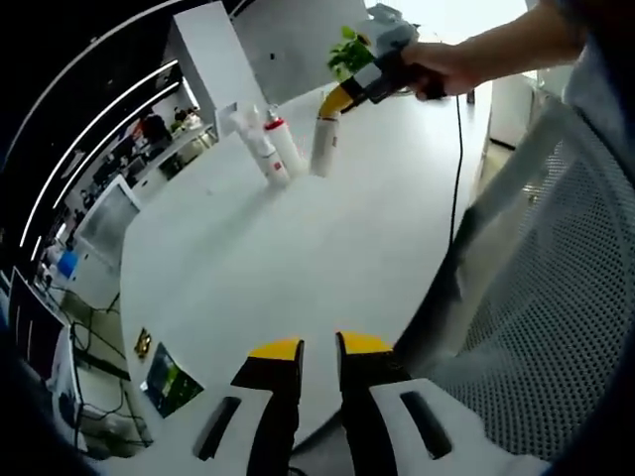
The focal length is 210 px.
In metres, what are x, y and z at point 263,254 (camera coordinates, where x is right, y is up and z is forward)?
(-0.090, -0.025, 0.318)

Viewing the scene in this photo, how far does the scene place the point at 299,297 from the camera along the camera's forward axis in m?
0.254

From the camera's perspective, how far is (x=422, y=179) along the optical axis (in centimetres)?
32.5

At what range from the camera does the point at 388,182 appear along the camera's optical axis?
13.50 inches

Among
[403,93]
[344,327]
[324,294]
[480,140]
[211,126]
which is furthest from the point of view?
[211,126]

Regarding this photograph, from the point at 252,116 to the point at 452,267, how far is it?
0.411 meters

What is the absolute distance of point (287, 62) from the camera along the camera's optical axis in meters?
2.263

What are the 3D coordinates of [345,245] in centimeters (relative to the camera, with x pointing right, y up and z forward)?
(3.3, -1.0, 28.4)

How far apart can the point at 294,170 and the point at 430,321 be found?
365 millimetres

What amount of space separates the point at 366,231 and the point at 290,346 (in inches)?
8.65

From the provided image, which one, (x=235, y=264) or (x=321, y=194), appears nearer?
(x=235, y=264)

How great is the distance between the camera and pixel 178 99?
12.459 ft

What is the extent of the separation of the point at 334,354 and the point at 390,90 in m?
0.316

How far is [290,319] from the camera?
0.237m

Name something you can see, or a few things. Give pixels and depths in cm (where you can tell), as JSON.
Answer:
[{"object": "red band", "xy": [275, 125]}, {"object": "black cable", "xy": [459, 168]}, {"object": "white table", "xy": [299, 269], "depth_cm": 28.1}, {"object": "slimmer white bottle", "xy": [263, 151], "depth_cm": 36.0}, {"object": "grey mesh chair", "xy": [555, 298]}, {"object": "green plant", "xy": [349, 50]}]

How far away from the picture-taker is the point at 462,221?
0.249m

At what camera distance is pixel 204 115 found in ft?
7.892

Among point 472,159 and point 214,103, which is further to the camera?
point 214,103
